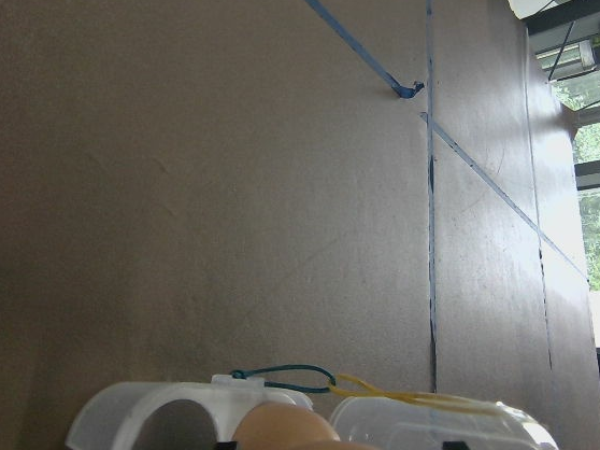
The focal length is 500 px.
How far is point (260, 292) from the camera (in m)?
0.269
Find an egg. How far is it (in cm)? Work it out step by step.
Pixel: (275, 425)
Opposite edges: (238, 426), (330, 426)
Size in pixels = 330 − 238 = 92 px
Physical size ≈ 3.7 cm
Depth = focal length × physical size ÷ size in pixels = 500 × 3.7 ÷ 92 = 20.1 cm
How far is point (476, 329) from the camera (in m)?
0.512
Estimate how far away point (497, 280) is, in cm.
59.2
